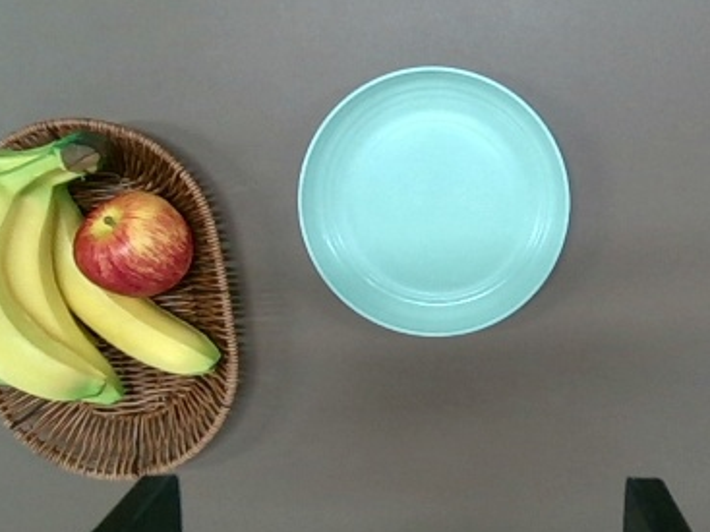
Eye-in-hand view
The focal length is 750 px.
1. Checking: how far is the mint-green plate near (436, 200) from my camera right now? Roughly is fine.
around 22 in
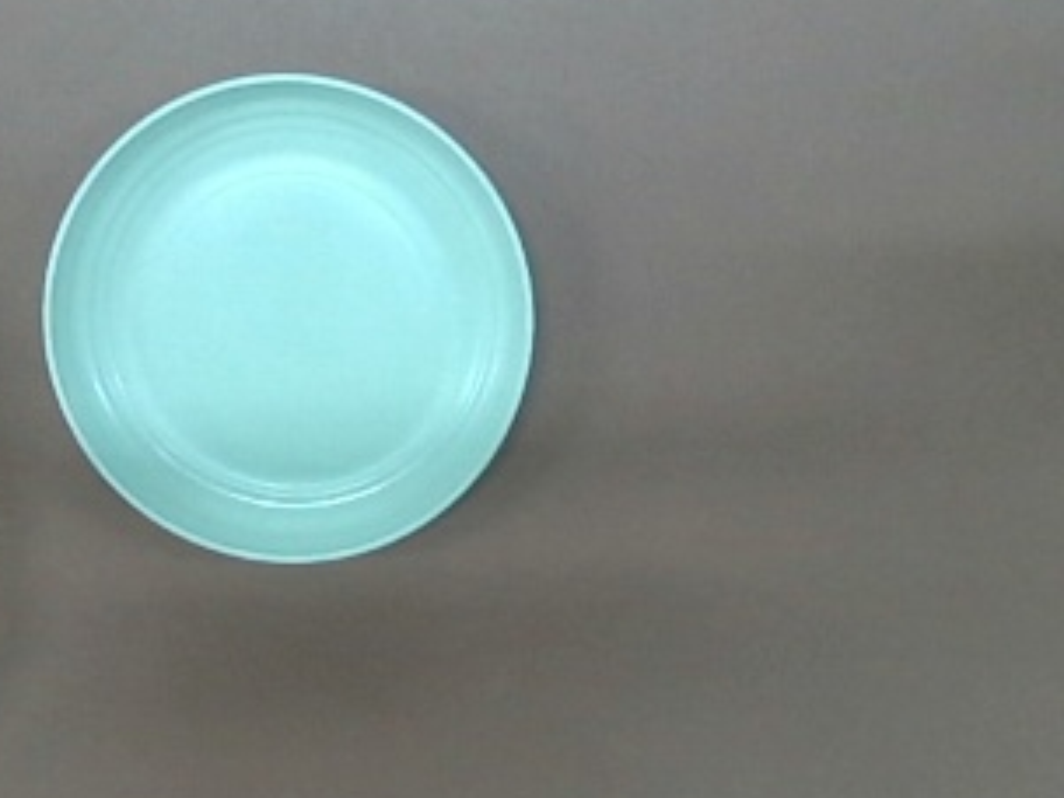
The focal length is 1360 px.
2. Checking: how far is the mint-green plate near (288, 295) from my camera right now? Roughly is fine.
around 22 in
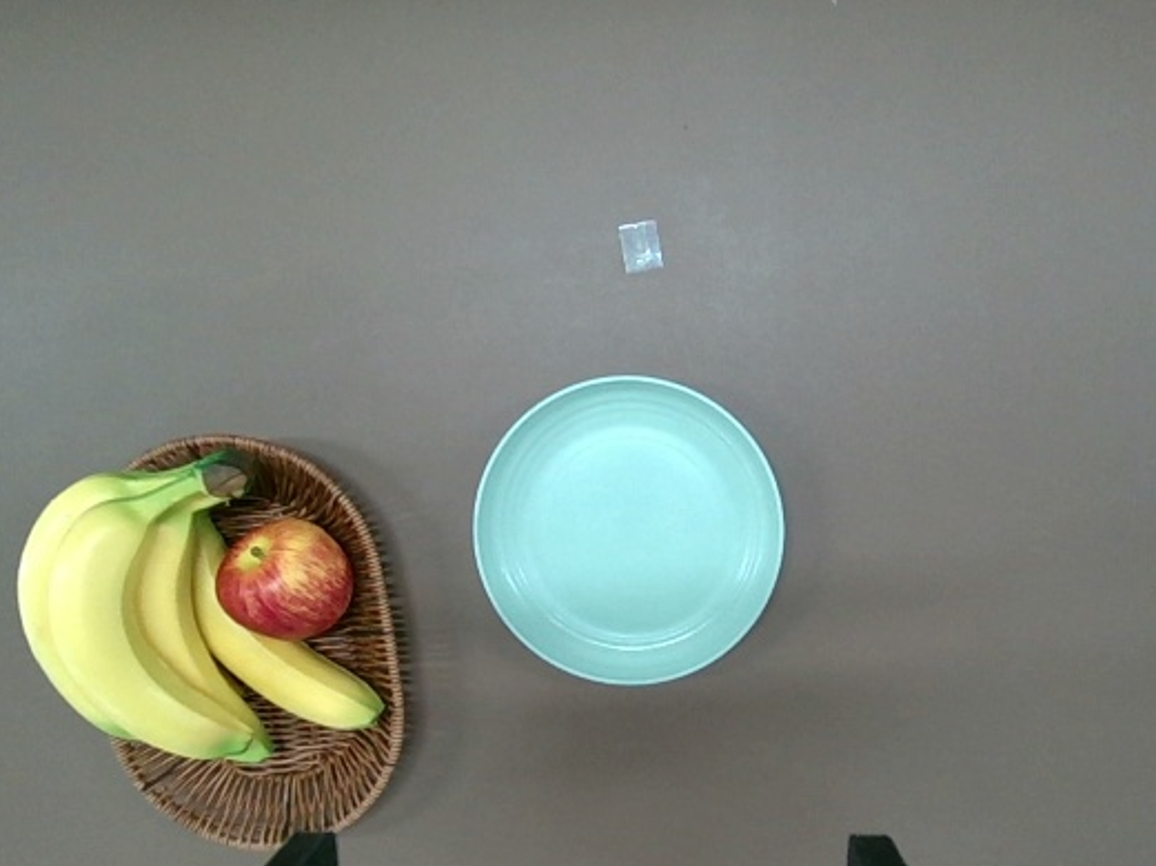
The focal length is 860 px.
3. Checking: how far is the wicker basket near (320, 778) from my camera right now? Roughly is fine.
around 23 in
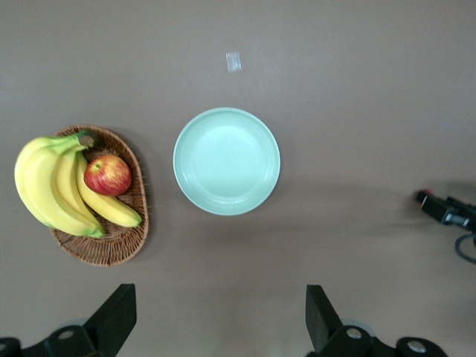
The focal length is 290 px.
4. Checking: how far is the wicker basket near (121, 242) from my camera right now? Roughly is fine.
around 23 in
